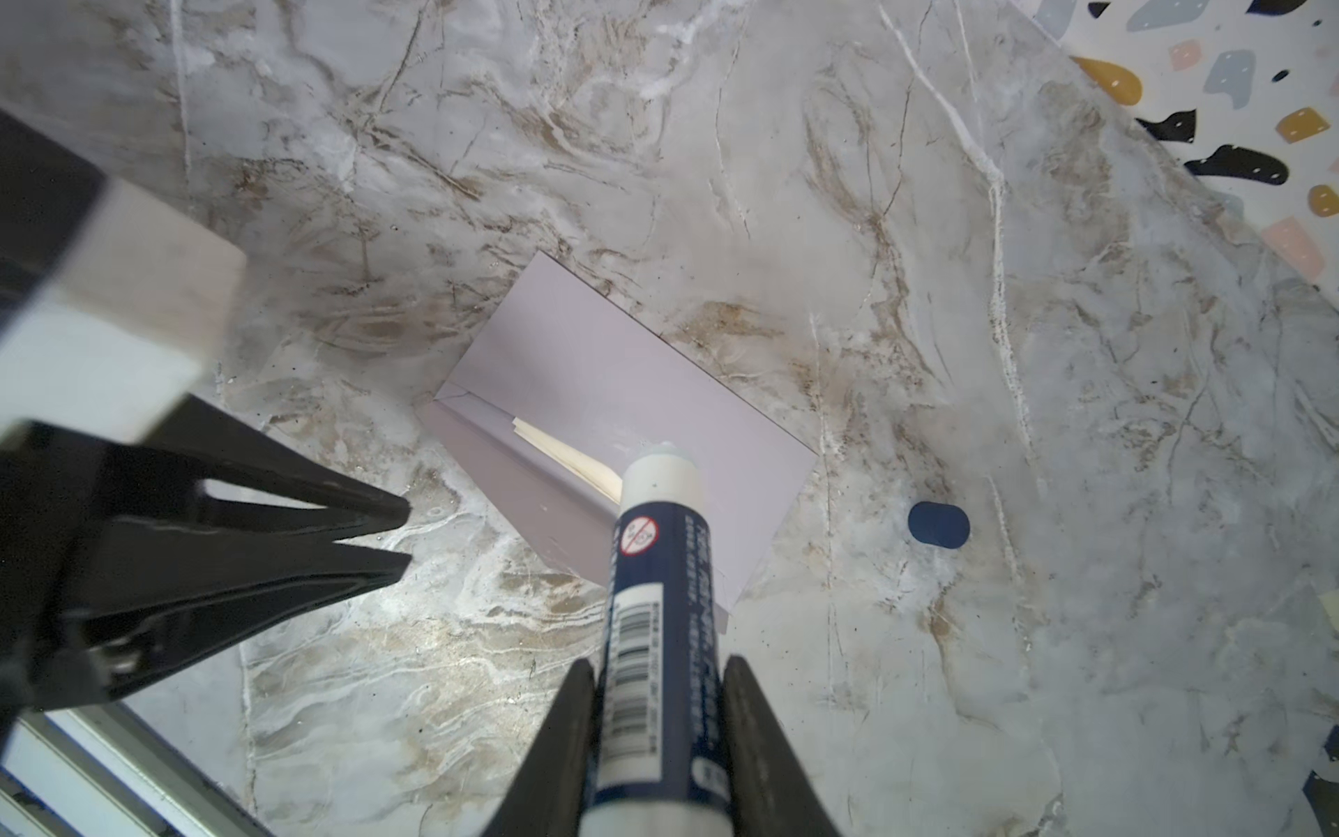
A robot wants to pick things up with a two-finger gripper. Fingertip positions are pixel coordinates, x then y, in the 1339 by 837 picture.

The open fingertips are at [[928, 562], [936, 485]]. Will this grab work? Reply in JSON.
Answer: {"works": true}

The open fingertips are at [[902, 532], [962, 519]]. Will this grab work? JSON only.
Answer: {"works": true}

